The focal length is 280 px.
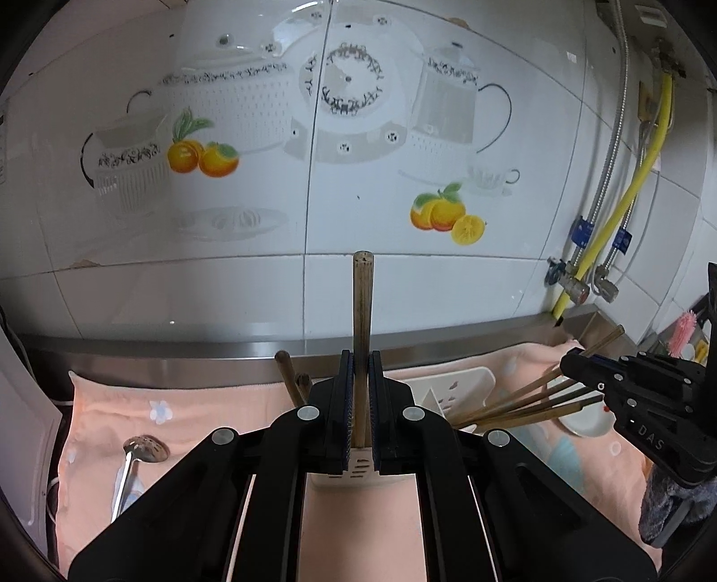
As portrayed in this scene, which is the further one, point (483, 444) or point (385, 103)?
point (385, 103)

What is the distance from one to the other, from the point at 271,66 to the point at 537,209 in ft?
1.106

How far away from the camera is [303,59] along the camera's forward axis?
15.6 centimetres

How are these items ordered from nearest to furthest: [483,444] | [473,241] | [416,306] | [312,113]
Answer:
[483,444] → [312,113] → [473,241] → [416,306]

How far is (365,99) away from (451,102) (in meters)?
0.082

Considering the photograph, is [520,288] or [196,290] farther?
[520,288]

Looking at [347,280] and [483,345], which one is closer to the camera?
[347,280]

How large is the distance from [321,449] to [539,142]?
35.5 centimetres

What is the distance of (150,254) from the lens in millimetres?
210

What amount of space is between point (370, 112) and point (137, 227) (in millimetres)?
234

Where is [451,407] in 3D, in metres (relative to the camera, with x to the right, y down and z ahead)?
(0.110, 0.144, 0.303)

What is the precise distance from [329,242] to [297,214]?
0.137ft

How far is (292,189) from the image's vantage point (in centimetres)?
21.9

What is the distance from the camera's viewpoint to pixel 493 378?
262mm

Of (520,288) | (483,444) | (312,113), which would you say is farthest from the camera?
(520,288)

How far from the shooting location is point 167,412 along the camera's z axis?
276mm

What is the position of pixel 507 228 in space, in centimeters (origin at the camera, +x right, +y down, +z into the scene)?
(18.0, -7.5, 30.1)

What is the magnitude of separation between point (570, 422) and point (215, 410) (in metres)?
0.556

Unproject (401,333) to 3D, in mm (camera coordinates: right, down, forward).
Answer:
(51, 57, 349)

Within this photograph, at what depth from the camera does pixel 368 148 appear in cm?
21.4

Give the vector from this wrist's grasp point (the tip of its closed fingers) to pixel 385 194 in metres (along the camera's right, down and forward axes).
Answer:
(0.023, -0.122, 0.112)

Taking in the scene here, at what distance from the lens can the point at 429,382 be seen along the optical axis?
25.9 centimetres

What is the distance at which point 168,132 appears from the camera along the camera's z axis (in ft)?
0.515

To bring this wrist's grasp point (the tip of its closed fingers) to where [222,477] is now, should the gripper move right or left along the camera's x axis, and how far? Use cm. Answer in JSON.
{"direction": "left", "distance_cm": 3.4}

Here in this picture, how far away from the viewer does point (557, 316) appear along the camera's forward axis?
1.394ft

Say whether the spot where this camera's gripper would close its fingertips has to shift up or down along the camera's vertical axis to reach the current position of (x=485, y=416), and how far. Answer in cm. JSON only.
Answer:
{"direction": "down", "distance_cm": 10.0}

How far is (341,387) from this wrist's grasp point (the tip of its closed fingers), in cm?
3.5
